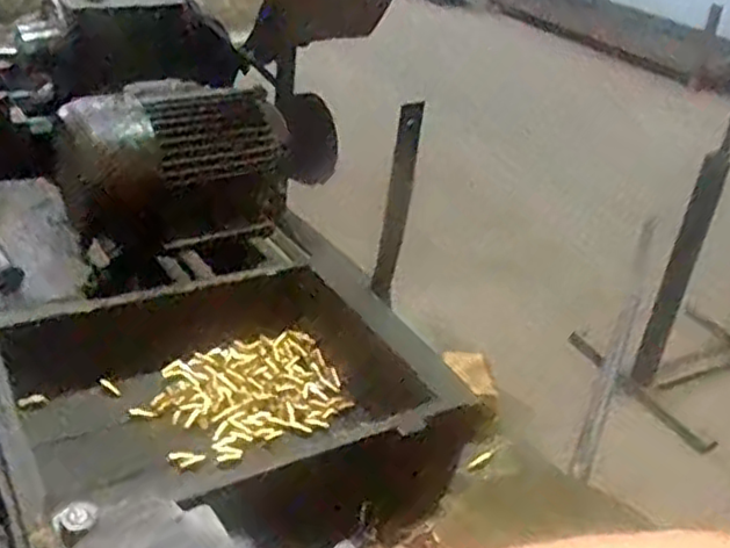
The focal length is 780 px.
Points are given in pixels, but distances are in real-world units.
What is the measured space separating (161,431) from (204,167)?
0.325 meters

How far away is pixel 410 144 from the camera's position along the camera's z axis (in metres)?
0.947

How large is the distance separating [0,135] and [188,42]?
366 millimetres

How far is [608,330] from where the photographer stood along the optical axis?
2.318m

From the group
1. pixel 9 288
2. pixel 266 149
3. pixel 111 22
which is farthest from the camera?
pixel 111 22

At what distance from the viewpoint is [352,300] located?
1205mm

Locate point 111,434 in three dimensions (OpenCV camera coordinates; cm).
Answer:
(-26.2, 16.6, 80.5)

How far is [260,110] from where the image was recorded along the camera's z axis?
3.215ft

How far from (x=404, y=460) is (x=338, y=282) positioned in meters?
0.473

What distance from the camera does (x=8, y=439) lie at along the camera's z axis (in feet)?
2.124

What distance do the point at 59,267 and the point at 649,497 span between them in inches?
71.86

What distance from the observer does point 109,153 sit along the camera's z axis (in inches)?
35.48

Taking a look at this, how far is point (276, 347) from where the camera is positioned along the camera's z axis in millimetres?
934

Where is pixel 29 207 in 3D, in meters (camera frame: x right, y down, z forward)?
(-0.425, -0.085, 0.983)

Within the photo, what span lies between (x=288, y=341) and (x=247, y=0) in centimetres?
57.3

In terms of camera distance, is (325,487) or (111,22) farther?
(111,22)

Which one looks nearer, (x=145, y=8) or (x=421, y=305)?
(x=145, y=8)

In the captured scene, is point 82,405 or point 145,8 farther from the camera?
point 145,8

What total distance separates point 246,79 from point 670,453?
1.626 meters

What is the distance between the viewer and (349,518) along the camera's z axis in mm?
772

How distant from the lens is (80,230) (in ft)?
3.181

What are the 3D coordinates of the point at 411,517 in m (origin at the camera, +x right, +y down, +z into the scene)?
(0.045, 0.238, 0.768)

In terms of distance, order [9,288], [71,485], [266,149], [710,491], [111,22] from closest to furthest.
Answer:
[71,485] < [9,288] < [266,149] < [111,22] < [710,491]
